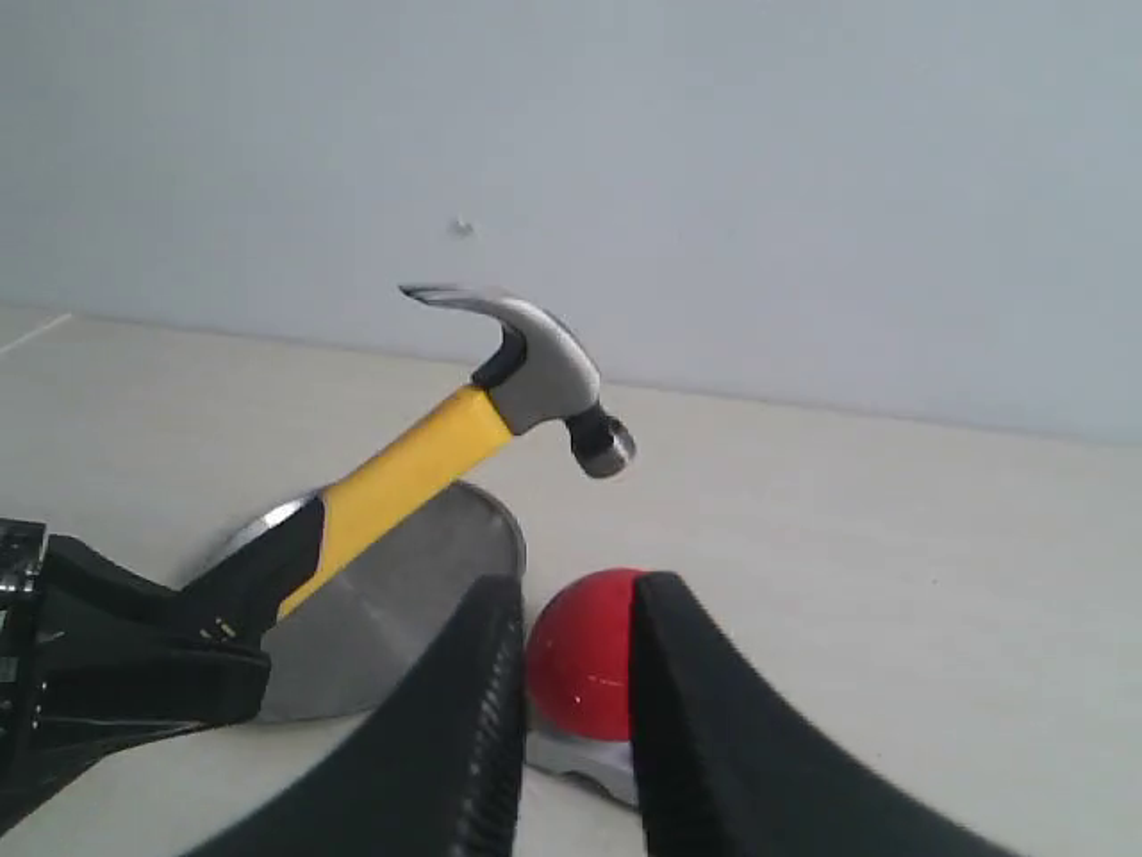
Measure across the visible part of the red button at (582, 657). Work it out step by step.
True size ≈ 8.4 cm
Opposite edges: (580, 776), (585, 578)
Apparent size = √((585 − 580)² + (776 − 578)²) = 198 px
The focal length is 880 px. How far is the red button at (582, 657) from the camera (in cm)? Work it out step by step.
Depth = focal length × true size / apparent size = 880 × 8.4 / 198 = 37.3 cm
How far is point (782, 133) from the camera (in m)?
0.568
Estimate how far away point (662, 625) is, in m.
0.099
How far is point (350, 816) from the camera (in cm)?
6.6
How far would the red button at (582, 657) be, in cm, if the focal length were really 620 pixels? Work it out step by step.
Depth = focal length × true size / apparent size = 620 × 8.4 / 198 = 26.3 cm
